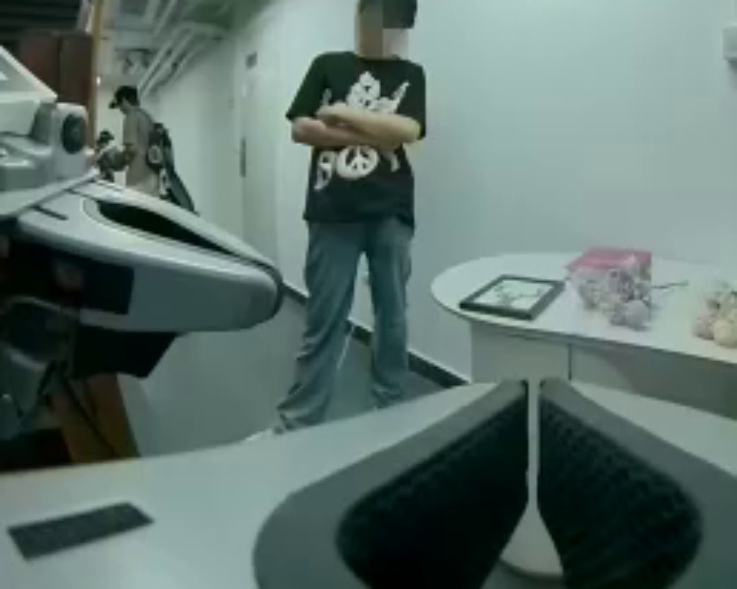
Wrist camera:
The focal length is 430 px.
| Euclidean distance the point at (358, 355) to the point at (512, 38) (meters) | 1.74 |
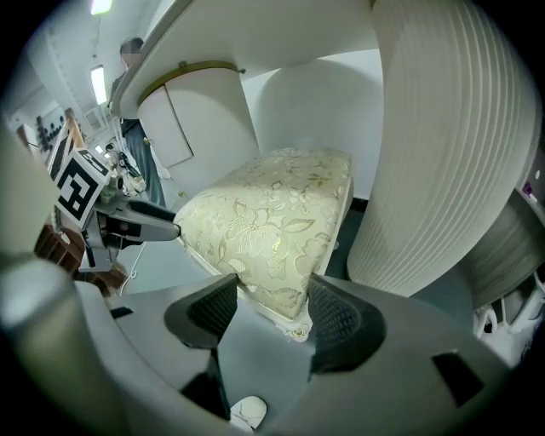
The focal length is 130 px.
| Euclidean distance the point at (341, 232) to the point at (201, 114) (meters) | 0.71 |
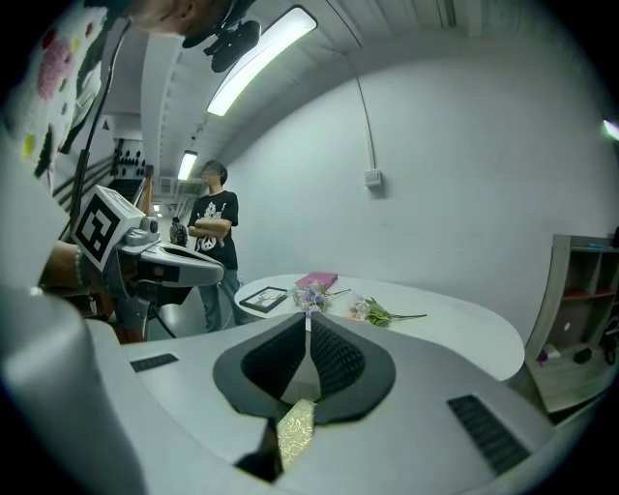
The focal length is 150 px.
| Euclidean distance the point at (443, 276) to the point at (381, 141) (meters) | 0.77 |
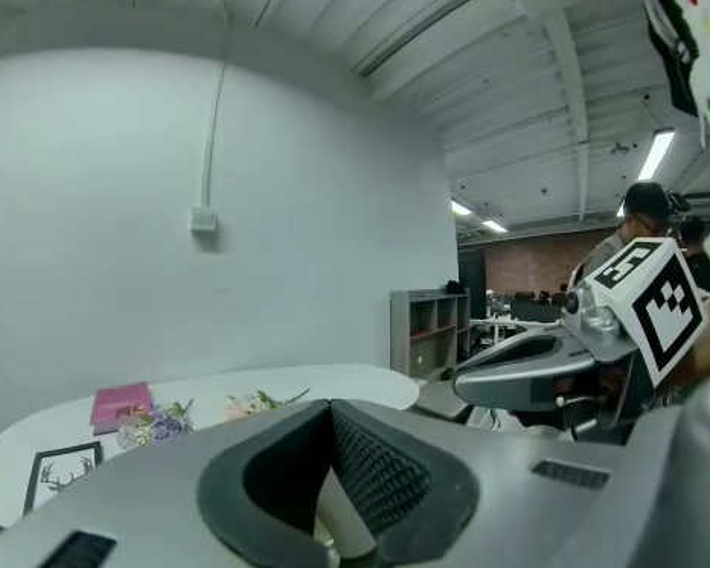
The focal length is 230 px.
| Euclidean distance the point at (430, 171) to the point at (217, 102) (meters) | 1.56 |
